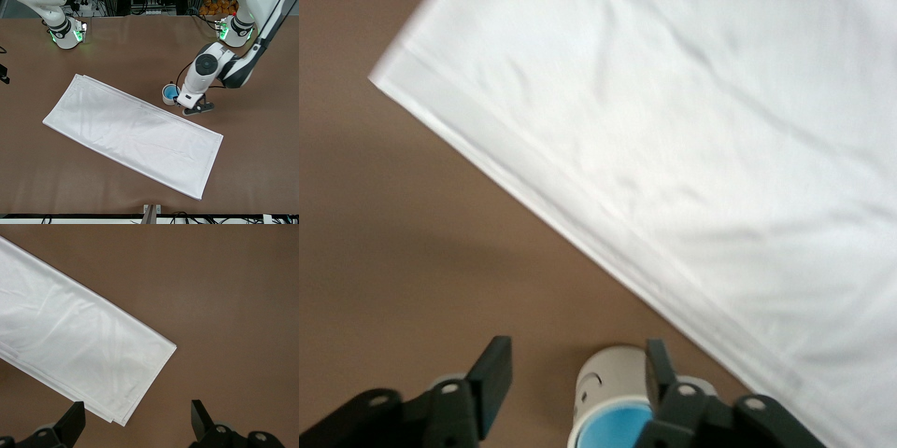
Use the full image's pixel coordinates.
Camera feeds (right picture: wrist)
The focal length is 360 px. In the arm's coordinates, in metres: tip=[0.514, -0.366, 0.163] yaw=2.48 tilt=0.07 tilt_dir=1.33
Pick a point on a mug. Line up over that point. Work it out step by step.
Mug: pixel (603, 387)
Spot straight below the gripper: (584, 269)
Error right in the picture ~ 0.014 m
Error up in the picture ~ -0.074 m
Picture right, in the arm's axes = (cos(yaw), sin(yaw)) = (cos(2.48), sin(2.48)) = (-0.789, 0.614)
Picture up, in the arm's axes = (-sin(yaw), cos(yaw)) = (-0.614, -0.789)
Move = error right * picture right + error up * picture up = 0.014 * (-0.789, 0.614) + (-0.074) * (-0.614, -0.789) = (0.034, 0.067) m
New position = tip + move = (0.514, -0.366) + (0.034, 0.067) = (0.548, -0.299) m
Distance to move = sqrt(0.034**2 + 0.067**2) = 0.075 m
Lined up before the move (within 0.02 m)? 0.075 >= 0.02, so no
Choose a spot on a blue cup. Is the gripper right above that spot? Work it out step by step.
Blue cup: pixel (618, 431)
Spot straight below the gripper: (584, 269)
Error right in the picture ~ 0.022 m
Error up in the picture ~ -0.092 m
Picture right, in the arm's axes = (cos(yaw), sin(yaw)) = (cos(2.48), sin(2.48)) = (-0.789, 0.614)
Picture up, in the arm's axes = (-sin(yaw), cos(yaw)) = (-0.614, -0.789)
Move = error right * picture right + error up * picture up = 0.022 * (-0.789, 0.614) + (-0.092) * (-0.614, -0.789) = (0.039, 0.086) m
New position = tip + move = (0.514, -0.366) + (0.039, 0.086) = (0.553, -0.280) m
Distance to move = sqrt(0.039**2 + 0.086**2) = 0.094 m
Lined up (within 0.02 m)? 0.094 >= 0.02, so no
